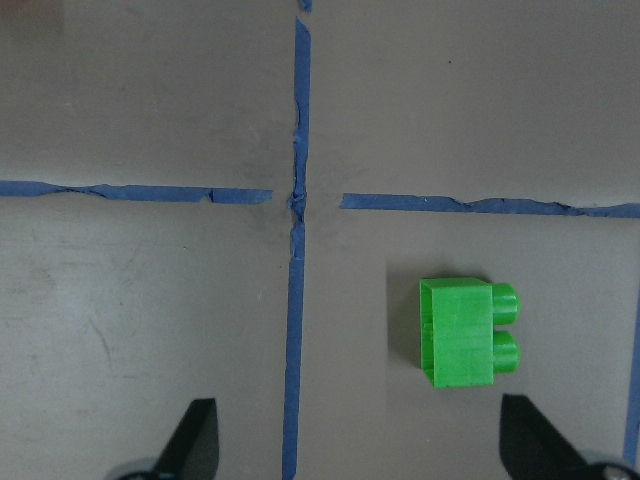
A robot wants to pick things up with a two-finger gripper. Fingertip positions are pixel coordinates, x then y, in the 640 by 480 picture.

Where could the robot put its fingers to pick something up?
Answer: [[407, 328], [523, 323]]

